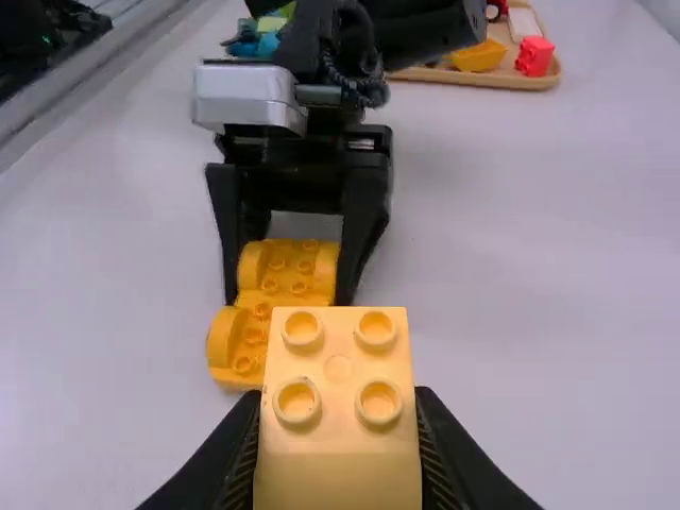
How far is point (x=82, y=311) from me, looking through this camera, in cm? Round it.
It's about 25 cm away.
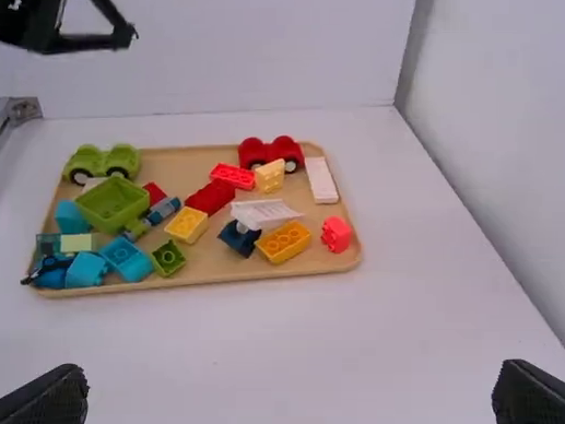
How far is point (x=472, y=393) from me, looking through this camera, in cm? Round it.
It's about 39 cm away.
